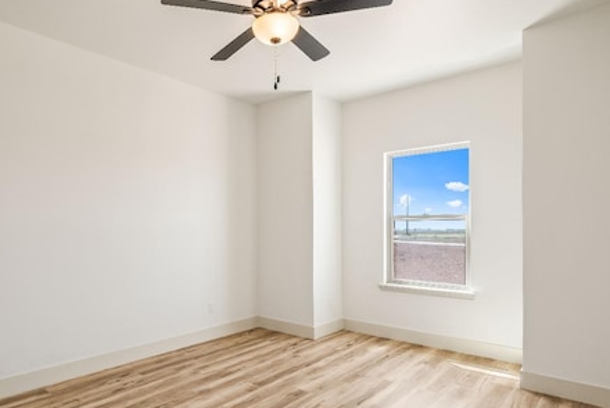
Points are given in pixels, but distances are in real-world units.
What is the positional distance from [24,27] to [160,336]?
117 inches

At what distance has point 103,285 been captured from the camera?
11.3 feet

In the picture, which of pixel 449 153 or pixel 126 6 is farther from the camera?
pixel 449 153

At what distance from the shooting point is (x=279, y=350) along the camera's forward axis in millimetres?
4094

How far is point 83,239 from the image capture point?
10.9 ft

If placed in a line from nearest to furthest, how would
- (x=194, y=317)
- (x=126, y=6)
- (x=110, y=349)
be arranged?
(x=126, y=6) < (x=110, y=349) < (x=194, y=317)

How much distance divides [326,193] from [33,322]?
331cm

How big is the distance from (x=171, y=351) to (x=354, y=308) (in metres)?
2.26

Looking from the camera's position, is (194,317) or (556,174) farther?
(194,317)

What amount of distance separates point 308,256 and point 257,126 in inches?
72.3

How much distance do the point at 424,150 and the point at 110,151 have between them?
330 cm

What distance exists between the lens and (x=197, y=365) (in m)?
3.56

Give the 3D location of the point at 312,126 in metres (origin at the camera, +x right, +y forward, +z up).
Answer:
(0.06, 4.75, 0.88)

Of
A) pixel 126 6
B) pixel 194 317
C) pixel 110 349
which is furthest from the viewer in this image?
pixel 194 317

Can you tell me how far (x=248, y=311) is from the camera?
4947mm

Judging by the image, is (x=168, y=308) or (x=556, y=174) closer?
(x=556, y=174)

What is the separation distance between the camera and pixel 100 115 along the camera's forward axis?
352 centimetres

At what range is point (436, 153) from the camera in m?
4.65

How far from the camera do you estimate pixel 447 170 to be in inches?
180

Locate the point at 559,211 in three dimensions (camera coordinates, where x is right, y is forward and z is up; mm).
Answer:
(1884, 3268, -73)

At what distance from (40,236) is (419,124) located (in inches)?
155

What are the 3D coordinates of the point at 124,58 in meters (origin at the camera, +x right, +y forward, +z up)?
(-1.71, 3.66, 1.35)

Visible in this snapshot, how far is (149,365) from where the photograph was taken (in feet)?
11.5
